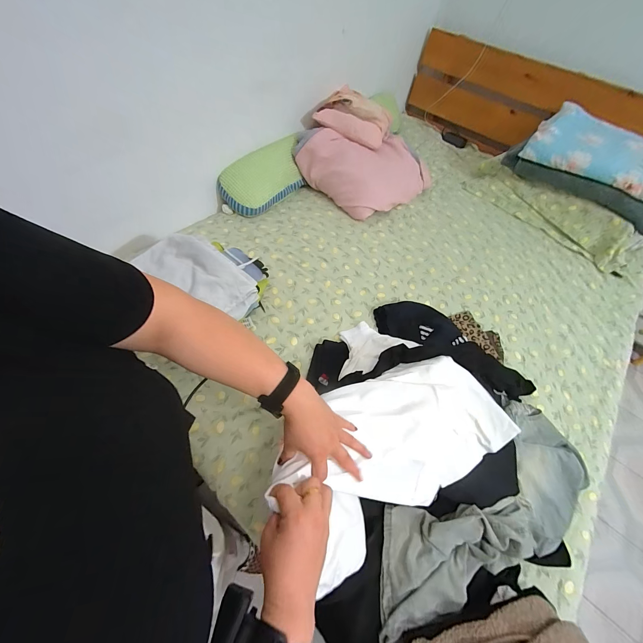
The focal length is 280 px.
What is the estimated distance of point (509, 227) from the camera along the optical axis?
1.225 metres

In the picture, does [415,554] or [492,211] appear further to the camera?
[492,211]

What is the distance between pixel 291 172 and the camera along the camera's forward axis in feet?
3.816

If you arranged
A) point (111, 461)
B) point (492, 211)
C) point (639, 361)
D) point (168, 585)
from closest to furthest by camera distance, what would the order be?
point (168, 585) → point (111, 461) → point (492, 211) → point (639, 361)

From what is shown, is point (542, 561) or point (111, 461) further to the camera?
point (542, 561)

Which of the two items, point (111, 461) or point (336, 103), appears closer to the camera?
point (111, 461)

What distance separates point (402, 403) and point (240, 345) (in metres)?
0.385

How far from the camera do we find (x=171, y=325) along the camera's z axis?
11.74 inches

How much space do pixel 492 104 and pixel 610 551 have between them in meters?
2.028

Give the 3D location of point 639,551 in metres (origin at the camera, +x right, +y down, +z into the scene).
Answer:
(1.232, 0.891, 1.082)

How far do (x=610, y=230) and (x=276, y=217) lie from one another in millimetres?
1318

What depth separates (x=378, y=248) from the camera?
107.7cm

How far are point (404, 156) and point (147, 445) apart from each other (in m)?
1.287

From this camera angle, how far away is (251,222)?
109.3 centimetres

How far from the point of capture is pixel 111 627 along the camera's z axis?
31.2 cm

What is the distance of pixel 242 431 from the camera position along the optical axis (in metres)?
0.690

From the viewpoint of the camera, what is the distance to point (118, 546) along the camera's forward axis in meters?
0.368

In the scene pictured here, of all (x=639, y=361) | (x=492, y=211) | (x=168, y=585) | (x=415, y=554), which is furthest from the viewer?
(x=639, y=361)

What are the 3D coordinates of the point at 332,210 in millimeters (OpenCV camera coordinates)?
(44, -457, 1153)

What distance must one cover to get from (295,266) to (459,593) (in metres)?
0.915

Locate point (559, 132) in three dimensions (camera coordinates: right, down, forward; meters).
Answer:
(0.942, -0.745, 1.102)

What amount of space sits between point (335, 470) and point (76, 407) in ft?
1.301

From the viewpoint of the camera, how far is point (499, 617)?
48.3 cm
